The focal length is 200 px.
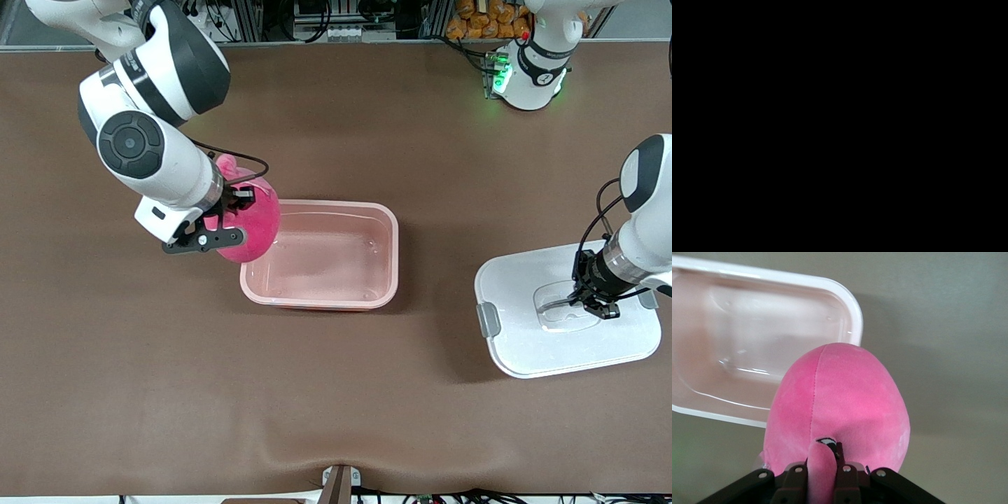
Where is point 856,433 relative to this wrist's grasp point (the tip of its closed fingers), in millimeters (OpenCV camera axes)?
(23, -14, 5)

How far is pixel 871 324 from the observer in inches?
15.71

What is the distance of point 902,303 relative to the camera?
15.04 inches

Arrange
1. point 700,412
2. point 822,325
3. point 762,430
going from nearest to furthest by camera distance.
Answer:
1. point 700,412
2. point 822,325
3. point 762,430

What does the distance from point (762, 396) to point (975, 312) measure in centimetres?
43.9

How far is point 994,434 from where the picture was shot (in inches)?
18.46

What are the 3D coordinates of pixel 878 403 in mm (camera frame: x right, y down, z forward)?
(35, 23, 188)

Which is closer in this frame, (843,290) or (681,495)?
(843,290)

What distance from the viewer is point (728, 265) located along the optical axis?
25.2 centimetres

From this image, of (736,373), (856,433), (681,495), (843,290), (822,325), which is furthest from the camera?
(681,495)

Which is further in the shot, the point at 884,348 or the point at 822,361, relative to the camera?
the point at 884,348

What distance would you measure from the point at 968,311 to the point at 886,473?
388 mm

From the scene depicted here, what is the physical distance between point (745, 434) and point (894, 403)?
462 millimetres

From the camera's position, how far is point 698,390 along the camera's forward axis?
38.0 centimetres

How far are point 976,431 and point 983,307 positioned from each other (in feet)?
0.91

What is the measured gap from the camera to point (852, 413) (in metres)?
0.17

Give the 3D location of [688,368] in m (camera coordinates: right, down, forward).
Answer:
(-0.291, -0.019, 0.383)

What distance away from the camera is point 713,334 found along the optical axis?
420 mm

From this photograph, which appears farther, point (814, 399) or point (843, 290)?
point (843, 290)

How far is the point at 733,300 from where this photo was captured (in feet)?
1.31

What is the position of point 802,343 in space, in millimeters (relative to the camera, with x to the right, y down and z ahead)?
(-79, -73, 420)

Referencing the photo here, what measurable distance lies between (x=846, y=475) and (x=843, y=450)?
0.05 meters

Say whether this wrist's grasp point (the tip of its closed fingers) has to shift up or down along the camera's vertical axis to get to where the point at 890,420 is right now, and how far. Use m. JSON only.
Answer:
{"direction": "up", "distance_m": 0.021}

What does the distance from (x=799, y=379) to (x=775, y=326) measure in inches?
10.14

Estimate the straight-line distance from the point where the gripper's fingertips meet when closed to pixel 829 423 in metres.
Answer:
0.02

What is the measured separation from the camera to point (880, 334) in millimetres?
405

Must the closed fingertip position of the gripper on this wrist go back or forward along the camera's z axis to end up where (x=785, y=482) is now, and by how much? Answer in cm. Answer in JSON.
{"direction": "back", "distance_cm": 6.2}
